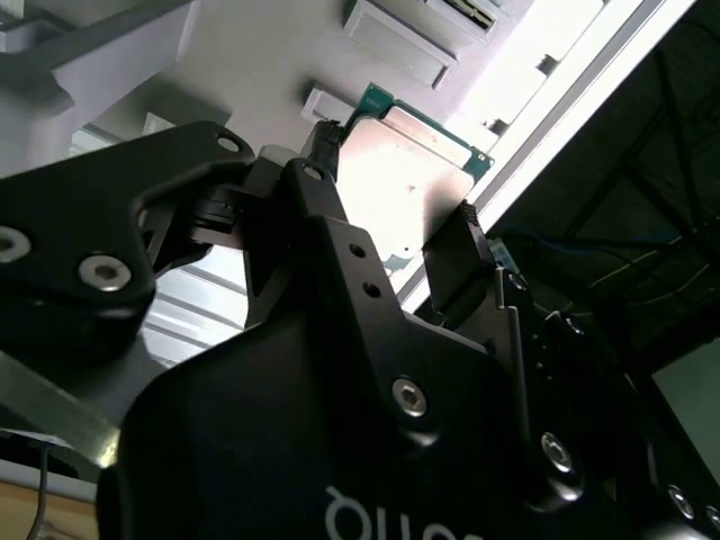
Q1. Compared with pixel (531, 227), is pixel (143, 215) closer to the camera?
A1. Yes.

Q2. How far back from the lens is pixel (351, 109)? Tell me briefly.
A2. The camera sees pixel (351, 109) at a depth of 9.3 inches.

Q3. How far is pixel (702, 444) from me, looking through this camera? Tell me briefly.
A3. The distance from the camera to pixel (702, 444) is 40.3 inches.

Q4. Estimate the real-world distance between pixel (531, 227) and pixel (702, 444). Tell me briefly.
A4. The distance from pixel (531, 227) to pixel (702, 444) is 25.6 inches.

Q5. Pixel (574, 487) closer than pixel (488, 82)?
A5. Yes.

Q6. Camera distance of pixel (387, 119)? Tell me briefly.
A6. Judging by eye, pixel (387, 119) is 5.3 inches from the camera.

